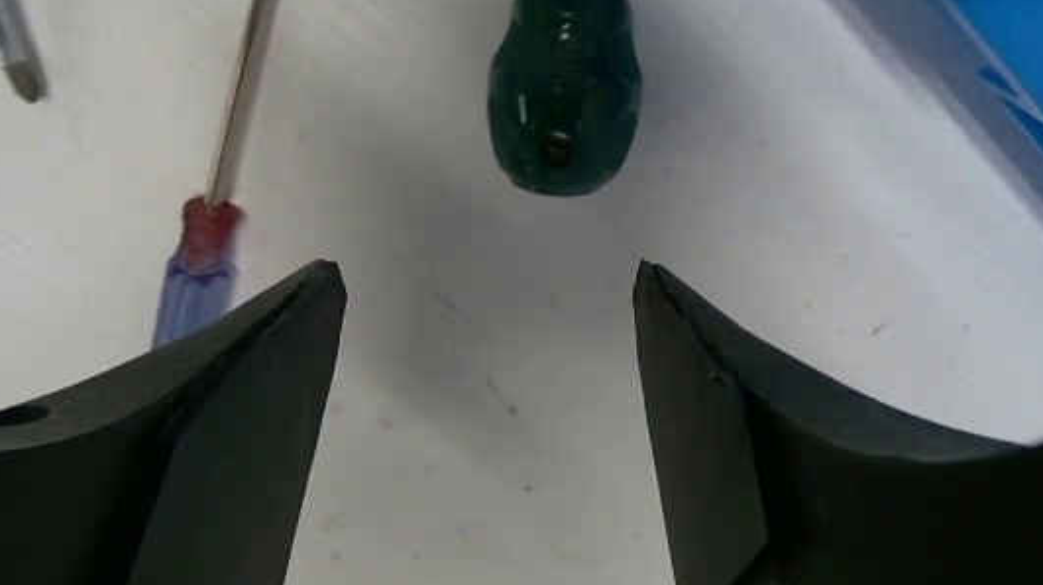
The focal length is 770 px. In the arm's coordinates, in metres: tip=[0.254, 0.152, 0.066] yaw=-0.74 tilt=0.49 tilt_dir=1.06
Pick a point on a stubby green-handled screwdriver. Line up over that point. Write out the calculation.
Stubby green-handled screwdriver: at (568, 65)
Where the gripper would land: (520, 173)
Offset right in the picture ~ 0.014 m
Offset up in the picture ~ 0.035 m
Picture right, in the arm's axes = (cos(yaw), sin(yaw)) = (cos(-0.74), sin(-0.74)) = (0.738, -0.674)
Picture up, in the arm's axes = (-sin(yaw), cos(yaw)) = (0.674, 0.738)
Move = offset right * picture right + offset up * picture up = 0.014 * (0.738, -0.674) + 0.035 * (0.674, 0.738) = (0.034, 0.016) m
New position = tip + move = (0.254, 0.152) + (0.034, 0.016) = (0.288, 0.168) m
Distance to move = sqrt(0.034**2 + 0.016**2) = 0.038 m
Lined up to begin with (within 0.02 m)? 0.038 >= 0.02, so no
